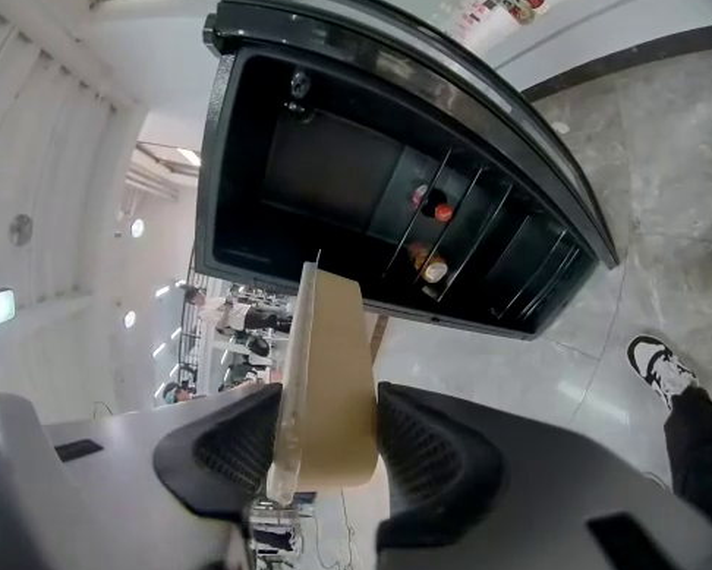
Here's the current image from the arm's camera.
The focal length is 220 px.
1. From the camera's point of view, is the glossy black mini fridge at x=339, y=175 or point x=422, y=416 farther away?
the glossy black mini fridge at x=339, y=175
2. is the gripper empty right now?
no, it's holding a beige container between its fingers.
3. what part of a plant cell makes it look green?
the chloroplasts
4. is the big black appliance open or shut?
it's open, so you can see the shelves inside.
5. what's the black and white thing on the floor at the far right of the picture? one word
shoe
6. How far away does point x=494, y=356 sit from the point where this was shot, in centimeters? A rough figure will do. Write numbers in words.
one hundred centimetres
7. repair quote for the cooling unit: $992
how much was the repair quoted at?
the repair was quoted at $992.
8. How much distance separates the camera from point x=202, y=180, in centimeters? A rough figure will do. Write numbers in words.
twenty-six centimetres
